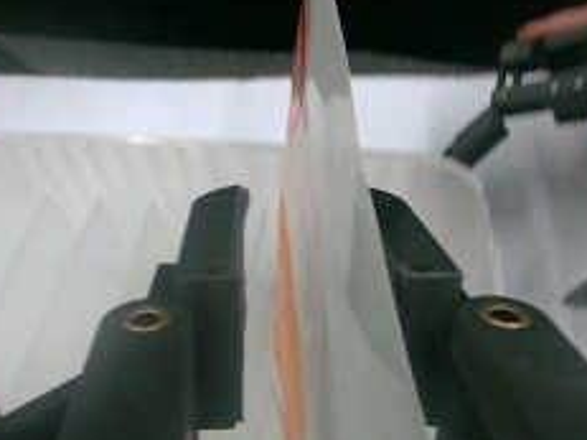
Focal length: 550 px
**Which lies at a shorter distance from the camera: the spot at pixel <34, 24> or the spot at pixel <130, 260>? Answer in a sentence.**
Weighing the spot at pixel <34, 24> against the spot at pixel <130, 260> for camera distance, the nearer is the spot at pixel <130, 260>.

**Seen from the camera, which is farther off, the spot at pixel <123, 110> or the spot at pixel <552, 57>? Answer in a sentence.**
Comparing how far the spot at pixel <123, 110> and the spot at pixel <552, 57> are from the camera, the farther is the spot at pixel <123, 110>.

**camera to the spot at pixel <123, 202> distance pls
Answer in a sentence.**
The distance from the camera to the spot at pixel <123, 202> is 10.4 in.

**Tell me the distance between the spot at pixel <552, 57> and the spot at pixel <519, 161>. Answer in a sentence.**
Taking depth into account, the spot at pixel <552, 57> and the spot at pixel <519, 161> are 3.1 in apart.

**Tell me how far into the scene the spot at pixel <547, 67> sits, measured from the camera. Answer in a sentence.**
The camera sees the spot at pixel <547, 67> at a depth of 11.2 in.

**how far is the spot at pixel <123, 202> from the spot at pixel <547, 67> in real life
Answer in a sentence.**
The vector from the spot at pixel <547, 67> to the spot at pixel <123, 202> has a length of 8.7 in.

